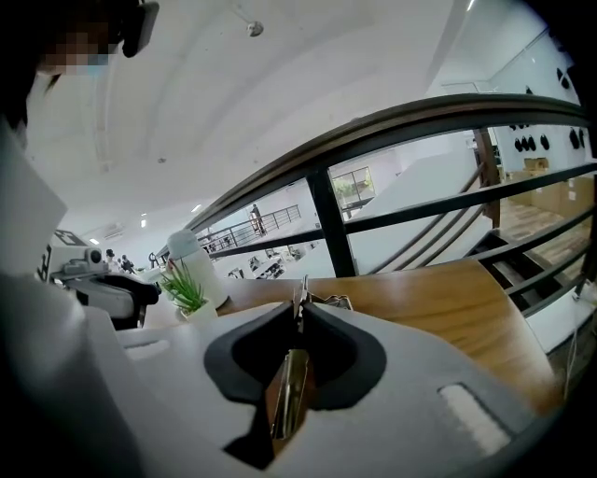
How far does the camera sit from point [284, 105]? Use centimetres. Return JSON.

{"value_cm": 273.8}

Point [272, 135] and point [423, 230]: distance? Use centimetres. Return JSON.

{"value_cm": 447.1}

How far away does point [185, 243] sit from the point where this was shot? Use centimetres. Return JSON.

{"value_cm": 24.8}

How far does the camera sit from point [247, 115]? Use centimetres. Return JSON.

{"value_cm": 274.0}

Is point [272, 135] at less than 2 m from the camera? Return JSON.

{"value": false}

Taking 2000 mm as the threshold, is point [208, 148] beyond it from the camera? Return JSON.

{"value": true}

